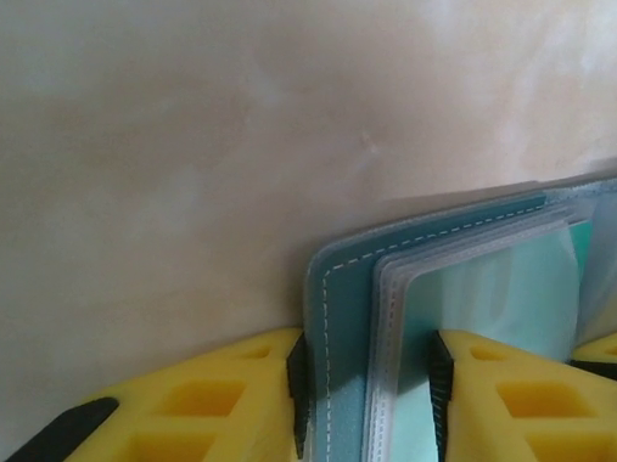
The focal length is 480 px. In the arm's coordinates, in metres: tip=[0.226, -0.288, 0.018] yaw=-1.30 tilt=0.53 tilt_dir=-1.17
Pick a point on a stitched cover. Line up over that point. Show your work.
Stitched cover: at (348, 288)
Going straight down, the gripper lands at: (372, 351)
Error right in the picture ≈ -0.006 m
Error up in the picture ≈ 0.017 m
Picture right, in the arm's axes = (cos(yaw), sin(yaw)) = (cos(-1.30), sin(-1.30)) = (0.267, -0.964)
Picture up, in the arm's axes = (-sin(yaw), cos(yaw)) = (0.964, 0.267)
Move = error right × picture right + error up × picture up = -0.006 × (0.267, -0.964) + 0.017 × (0.964, 0.267) = (0.015, 0.010) m
Target = tip + move = (0.226, -0.288) + (0.015, 0.010) = (0.241, -0.278) m
Length of the move = √(0.015² + 0.010²) = 0.018 m
Lined up already (within 0.02 m)? 0.018 < 0.02, so yes
